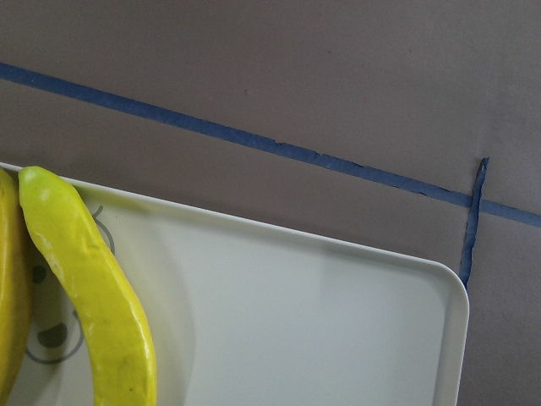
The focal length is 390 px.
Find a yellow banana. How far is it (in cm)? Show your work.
Location: (15, 277)
Edges: (16, 187), (16, 377)
Span in the image = 377 - 187 = 190 px
Actual span: about 10.9 cm
Depth = focal length * actual span / span in the image = 390 * 10.9 / 190 = 22.4 cm
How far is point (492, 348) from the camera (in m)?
0.305
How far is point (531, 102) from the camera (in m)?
0.332
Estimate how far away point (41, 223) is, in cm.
20.9
